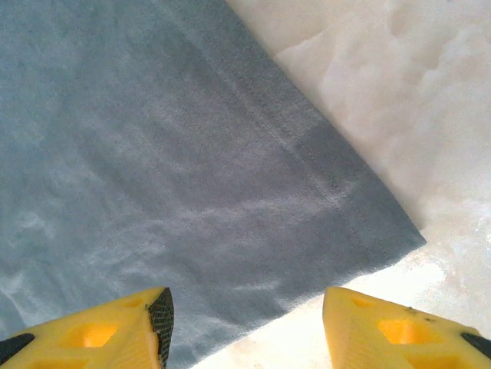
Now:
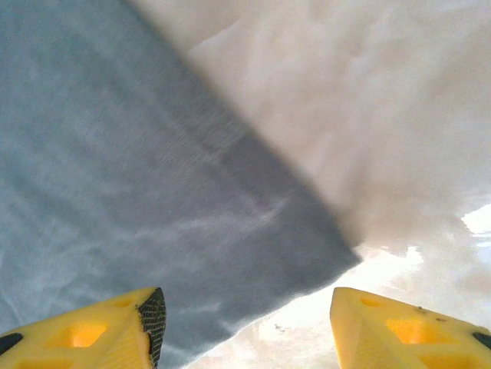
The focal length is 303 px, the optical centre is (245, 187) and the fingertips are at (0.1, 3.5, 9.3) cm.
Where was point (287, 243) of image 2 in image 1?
[353, 224]
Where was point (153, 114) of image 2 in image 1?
[234, 101]
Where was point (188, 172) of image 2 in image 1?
[261, 155]
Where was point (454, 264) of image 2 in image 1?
out of view
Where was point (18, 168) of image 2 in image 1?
[95, 145]
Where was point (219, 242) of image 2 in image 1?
[284, 222]
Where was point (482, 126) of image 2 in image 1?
out of view
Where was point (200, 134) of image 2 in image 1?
[278, 120]
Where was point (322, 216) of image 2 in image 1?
[391, 200]
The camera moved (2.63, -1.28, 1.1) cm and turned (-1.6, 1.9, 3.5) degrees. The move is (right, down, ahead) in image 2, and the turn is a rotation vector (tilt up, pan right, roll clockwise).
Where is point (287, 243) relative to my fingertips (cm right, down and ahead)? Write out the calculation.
Match in image 1: (353, 224)
Lens distortion: small
Without the rotation = (353, 224) rotated by (1.6, -1.9, -3.5) degrees = (343, 209)
Shift in x = 343 - 287 = 56 px
Pixels from centre = 343 - 245 = 98 px
Depth = (focal length * move right - pixels from centre * move ahead) / shift = (303 * 2.63 - 98 * 1.1) / 56 = (796.89 - 107.8) / 56 = 689.09 / 56 = 12.3 cm
Right of the camera = (x - centre x) * depth / focal length = (287 - 245) * 12.3 / 303 = 1.7 cm
Down from the camera = (y - centre y) * depth / focal length = (243 - 187) * 12.3 / 303 = 2.3 cm
Offset = (right, down, depth) - fingertips = (1.7, 2.3, 12.3) - (0.1, 3.5, 9.3) = (1.6, -1.2, 3.0) cm
Between the fingers? no
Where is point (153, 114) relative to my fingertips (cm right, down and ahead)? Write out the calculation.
Match in image 1: (234, 101)
Lens distortion: small
Without the rotation = (234, 101) rotated by (1.6, -1.9, -3.5) degrees = (218, 93)
Shift in x = 218 - 153 = 65 px
Pixels from centre = 218 - 245 = -27 px
Depth = (focal length * move right - pixels from centre * move ahead) / shift = (303 * 2.63 - (-27) * 1.1) / 65 = (796.89 - (-29.7)) / 65 = 826.59 / 65 = 12.7 cm
Right of the camera = (x - centre x) * depth / focal length = (153 - 245) * 12.7 / 303 = -3.9 cm
Down from the camera = (y - centre y) * depth / focal length = (114 - 187) * 12.7 / 303 = -3.1 cm
Offset = (right, down, depth) - fingertips = (-3.9, -3.1, 12.7) - (0.1, 3.5, 9.3) = (-4.0, -6.6, 3.4) cm
Between the fingers? no
